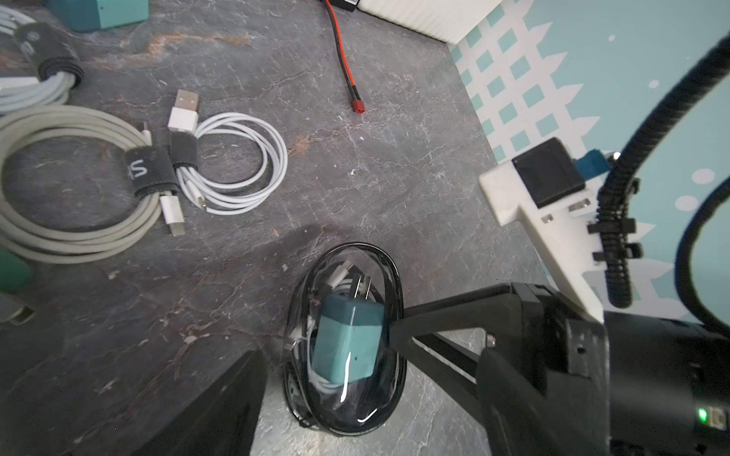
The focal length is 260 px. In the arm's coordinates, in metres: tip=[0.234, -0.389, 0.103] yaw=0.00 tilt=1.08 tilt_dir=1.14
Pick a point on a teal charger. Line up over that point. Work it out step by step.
Teal charger: at (351, 319)
Where the gripper would land: (295, 362)
Gap right in the image ≈ 0.020 m
Gap up in the image ≈ 0.020 m
Image right, in the arm's axes = (cos(yaw), sin(yaw)) = (cos(0.00), sin(0.00)) = (1.000, 0.000)
Image up, in the arm's axes = (-sin(yaw), cos(yaw)) = (0.000, 1.000)
Move = gap right × image right + gap up × image up = 0.020 × (1.000, 0.000) + 0.020 × (0.000, 1.000) = (0.020, 0.020) m
Target = tip + move = (0.234, -0.389) + (0.020, 0.020) = (0.254, -0.369) m
Length of the move = √(0.020² + 0.020²) = 0.028 m
Already lined up (within 0.02 m)? 0.028 ≥ 0.02, so no
